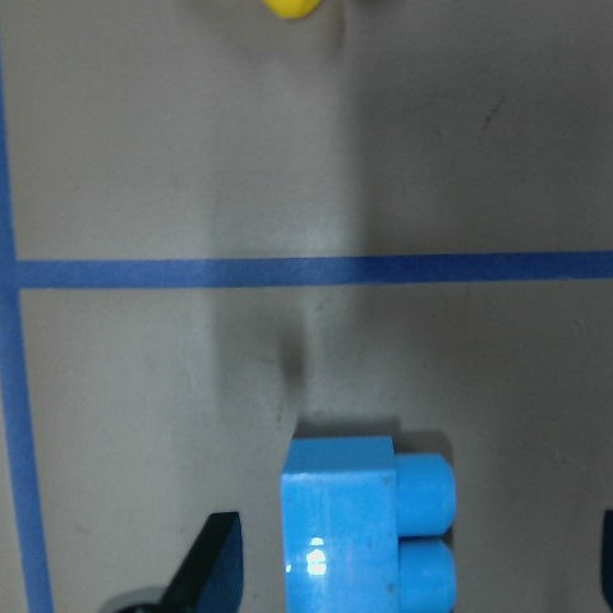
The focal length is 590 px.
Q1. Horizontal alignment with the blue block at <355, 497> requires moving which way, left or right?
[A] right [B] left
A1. [B]

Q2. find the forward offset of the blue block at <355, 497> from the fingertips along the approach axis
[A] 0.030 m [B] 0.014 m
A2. [A]

